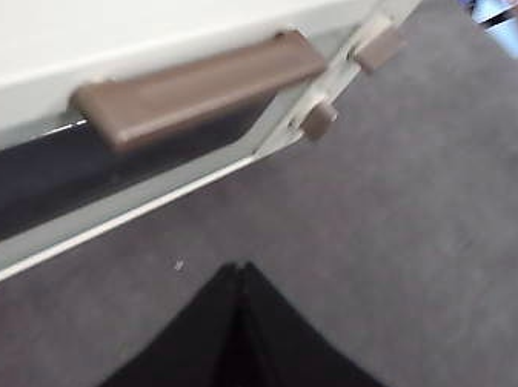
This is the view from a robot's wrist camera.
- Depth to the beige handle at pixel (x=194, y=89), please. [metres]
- 0.280 metres, roughly.
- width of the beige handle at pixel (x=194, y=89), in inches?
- Somewhere near 1.0 inches.
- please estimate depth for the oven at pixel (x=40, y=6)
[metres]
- It's roughly 0.248 metres from the lens.
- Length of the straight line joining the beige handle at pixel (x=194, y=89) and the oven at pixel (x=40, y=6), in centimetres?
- Around 6.7 centimetres, point to point.
